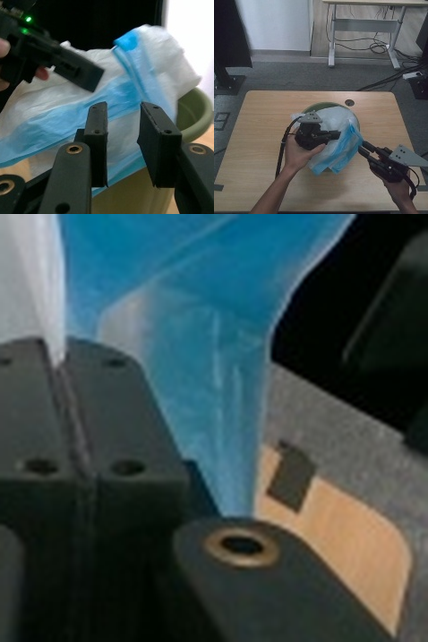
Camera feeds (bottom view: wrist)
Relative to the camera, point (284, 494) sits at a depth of 50 centimetres.
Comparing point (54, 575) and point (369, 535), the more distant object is point (369, 535).
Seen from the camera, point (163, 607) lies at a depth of 8 centimetres.
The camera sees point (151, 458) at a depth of 9 centimetres.
